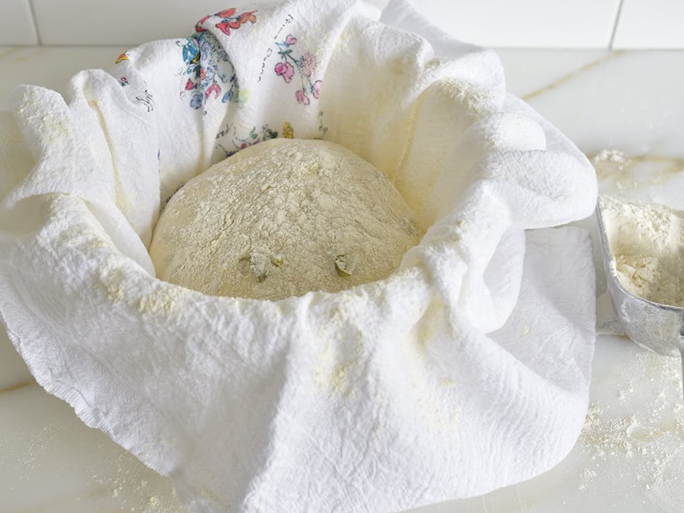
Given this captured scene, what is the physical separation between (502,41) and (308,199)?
0.40m

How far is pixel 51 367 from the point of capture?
491 mm

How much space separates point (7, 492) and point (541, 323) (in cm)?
37

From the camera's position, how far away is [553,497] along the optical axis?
20.3 inches

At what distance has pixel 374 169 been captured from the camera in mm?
635

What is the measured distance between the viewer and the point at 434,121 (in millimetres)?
601

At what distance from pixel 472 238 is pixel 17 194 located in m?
0.27

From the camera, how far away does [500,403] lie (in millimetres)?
461

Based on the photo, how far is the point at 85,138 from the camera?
1.74ft

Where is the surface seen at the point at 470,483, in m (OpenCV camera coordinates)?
(0.07, 0.13, 0.46)

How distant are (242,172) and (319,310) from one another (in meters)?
0.22

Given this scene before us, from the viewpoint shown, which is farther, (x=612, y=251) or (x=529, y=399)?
(x=612, y=251)

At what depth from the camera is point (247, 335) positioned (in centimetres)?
42

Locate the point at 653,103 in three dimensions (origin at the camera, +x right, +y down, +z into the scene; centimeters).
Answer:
(31, -15, 82)

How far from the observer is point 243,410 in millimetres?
443

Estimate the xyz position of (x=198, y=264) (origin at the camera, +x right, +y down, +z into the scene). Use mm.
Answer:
(-97, 5, 550)

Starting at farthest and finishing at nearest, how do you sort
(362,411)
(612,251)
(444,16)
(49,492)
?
1. (444,16)
2. (612,251)
3. (49,492)
4. (362,411)

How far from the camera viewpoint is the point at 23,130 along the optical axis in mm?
521

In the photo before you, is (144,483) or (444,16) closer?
(144,483)

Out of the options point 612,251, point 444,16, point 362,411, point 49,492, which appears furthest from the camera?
point 444,16

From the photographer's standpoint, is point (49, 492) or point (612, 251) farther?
point (612, 251)

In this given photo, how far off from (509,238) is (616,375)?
13 cm

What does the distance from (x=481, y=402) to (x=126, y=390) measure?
21 centimetres
